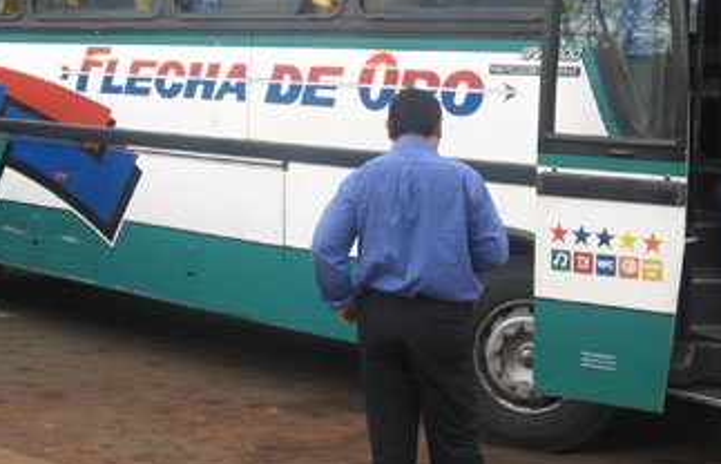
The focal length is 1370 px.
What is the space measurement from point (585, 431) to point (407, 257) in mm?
2162

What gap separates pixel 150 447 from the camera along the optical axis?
655cm

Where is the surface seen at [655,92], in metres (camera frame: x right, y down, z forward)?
(1.25, -0.59, 5.79)

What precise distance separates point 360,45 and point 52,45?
273 cm

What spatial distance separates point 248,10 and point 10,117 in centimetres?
241

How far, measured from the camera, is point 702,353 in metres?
5.96

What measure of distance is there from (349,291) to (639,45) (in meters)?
1.94

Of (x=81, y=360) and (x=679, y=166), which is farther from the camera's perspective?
(x=81, y=360)

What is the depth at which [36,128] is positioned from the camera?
898 cm

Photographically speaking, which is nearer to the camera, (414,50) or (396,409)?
(396,409)

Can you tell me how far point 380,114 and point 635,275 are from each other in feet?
5.53

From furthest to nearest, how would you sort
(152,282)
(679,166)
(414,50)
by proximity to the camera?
(152,282) → (414,50) → (679,166)

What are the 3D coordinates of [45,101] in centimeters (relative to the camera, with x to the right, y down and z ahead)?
(-204, -85, 888)

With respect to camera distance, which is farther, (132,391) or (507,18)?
(132,391)

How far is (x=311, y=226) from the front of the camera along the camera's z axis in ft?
23.9

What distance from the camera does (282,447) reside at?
6.63 metres

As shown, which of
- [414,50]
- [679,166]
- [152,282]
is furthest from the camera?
[152,282]

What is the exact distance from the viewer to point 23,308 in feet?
34.0

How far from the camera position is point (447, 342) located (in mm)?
4692

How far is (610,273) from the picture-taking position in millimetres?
5874

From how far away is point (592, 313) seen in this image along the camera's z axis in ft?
19.5

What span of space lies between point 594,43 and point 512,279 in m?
1.21

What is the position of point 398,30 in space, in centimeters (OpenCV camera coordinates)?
(19, -101, 679)
